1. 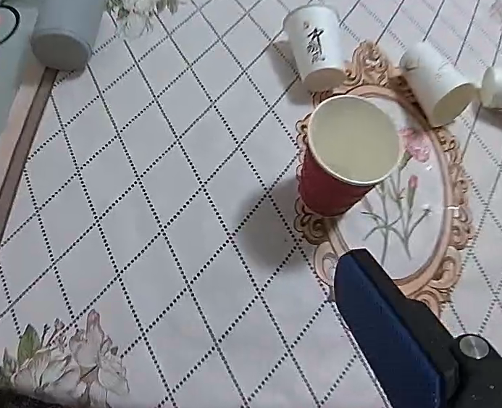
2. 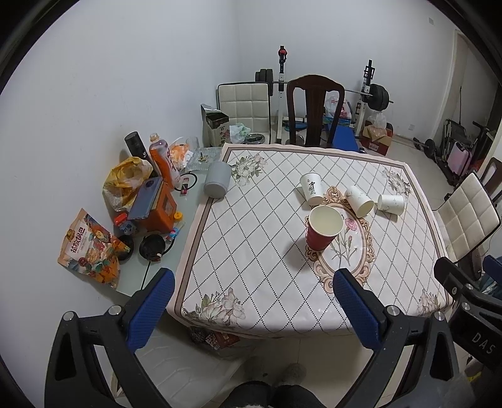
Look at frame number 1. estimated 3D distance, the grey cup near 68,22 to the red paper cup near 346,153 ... 34.1 centimeters
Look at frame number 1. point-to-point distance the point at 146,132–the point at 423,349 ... 44.1 centimeters
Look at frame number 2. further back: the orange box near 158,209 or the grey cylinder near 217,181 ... The grey cylinder
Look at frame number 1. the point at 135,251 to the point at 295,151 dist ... 20.1 centimeters
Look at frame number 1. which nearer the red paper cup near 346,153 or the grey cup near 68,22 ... The red paper cup
